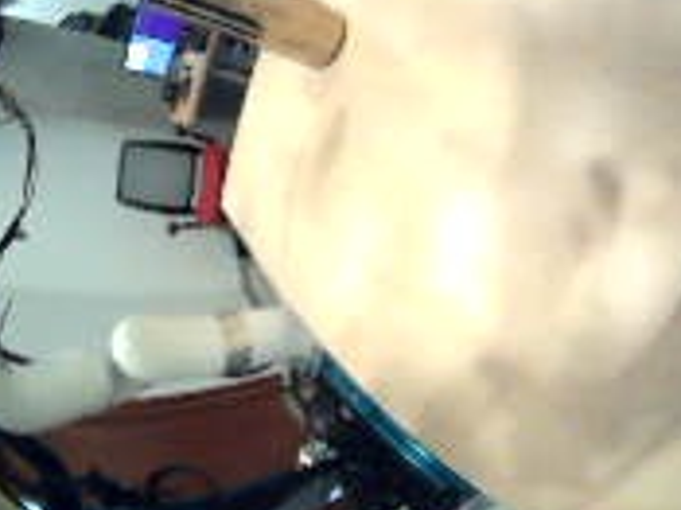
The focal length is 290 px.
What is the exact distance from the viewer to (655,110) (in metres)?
0.097

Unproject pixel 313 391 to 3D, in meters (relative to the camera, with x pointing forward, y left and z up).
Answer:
(0.541, 0.054, -0.250)

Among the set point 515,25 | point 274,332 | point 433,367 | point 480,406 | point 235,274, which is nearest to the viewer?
point 515,25

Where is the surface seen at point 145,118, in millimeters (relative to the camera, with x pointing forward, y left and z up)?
(2212, 1799, 1066)

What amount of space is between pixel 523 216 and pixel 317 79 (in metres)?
0.347

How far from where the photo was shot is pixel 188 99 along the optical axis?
4.155 feet

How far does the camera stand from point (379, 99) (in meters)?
0.283

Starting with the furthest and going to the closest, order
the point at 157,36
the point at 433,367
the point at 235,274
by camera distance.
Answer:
the point at 235,274
the point at 157,36
the point at 433,367

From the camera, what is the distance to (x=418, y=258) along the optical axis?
10.31 inches

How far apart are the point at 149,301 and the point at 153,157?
0.947 meters

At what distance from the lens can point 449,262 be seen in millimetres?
236

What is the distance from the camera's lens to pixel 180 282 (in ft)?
6.968

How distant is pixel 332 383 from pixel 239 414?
4.743 ft

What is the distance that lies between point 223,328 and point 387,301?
0.294 meters

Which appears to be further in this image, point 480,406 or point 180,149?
point 180,149

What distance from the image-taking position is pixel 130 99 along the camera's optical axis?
2.079 metres

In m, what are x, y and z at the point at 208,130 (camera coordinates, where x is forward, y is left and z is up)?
(2.374, 1.220, 1.026)

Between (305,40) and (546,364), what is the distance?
1.408 feet

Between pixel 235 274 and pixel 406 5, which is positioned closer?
pixel 406 5

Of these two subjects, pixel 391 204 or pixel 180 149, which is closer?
pixel 391 204

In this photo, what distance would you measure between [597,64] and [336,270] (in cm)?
32.8

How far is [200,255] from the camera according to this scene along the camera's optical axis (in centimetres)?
234.1

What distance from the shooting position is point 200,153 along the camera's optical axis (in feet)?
5.896
